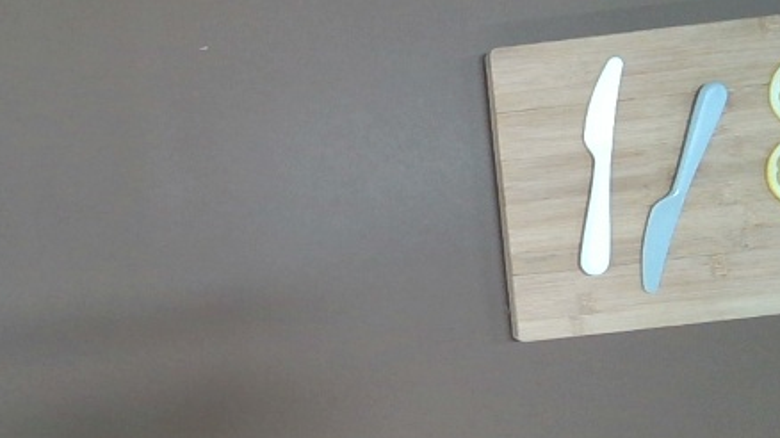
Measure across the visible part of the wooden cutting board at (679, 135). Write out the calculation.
Physical size ≈ 23.6 cm
Endpoints: (668, 29), (699, 321)
Size in the image = √((699 - 668)² + (321 - 29)²) = 294 px
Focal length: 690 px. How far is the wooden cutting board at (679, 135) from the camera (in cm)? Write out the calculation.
Distance from the camera = focal length · physical size / size in the image = 690 · 23.6 / 294 = 55.4 cm
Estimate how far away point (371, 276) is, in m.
0.573
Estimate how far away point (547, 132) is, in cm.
55.1
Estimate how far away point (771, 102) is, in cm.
54.5
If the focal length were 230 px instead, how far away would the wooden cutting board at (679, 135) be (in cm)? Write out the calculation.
Distance from the camera = focal length · physical size / size in the image = 230 · 23.6 / 294 = 18.5 cm
